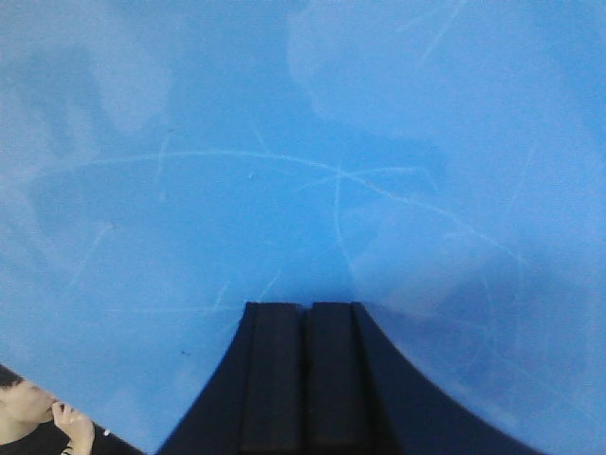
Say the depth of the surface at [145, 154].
113 mm
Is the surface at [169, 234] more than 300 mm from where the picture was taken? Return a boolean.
False
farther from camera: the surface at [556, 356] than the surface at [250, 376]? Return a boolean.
True
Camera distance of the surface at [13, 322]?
123 mm
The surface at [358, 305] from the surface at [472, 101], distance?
53 mm
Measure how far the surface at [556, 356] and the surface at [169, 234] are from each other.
101 mm
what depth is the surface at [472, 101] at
107 mm
